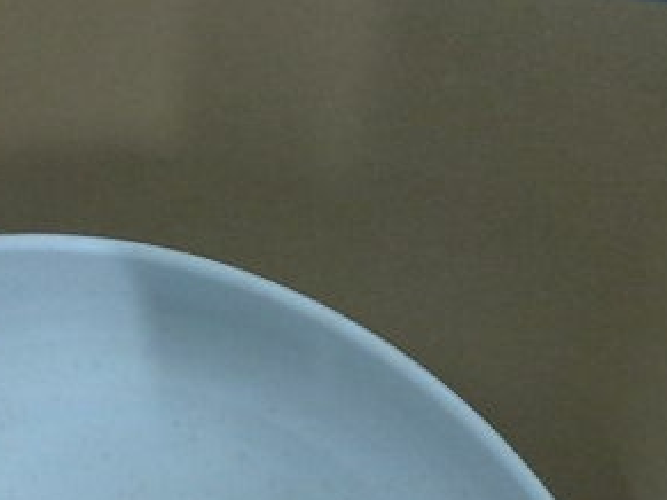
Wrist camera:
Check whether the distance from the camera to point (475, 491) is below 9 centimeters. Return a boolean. false
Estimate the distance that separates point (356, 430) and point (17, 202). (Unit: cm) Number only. 8.5
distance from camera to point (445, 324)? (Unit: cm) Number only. 21.0
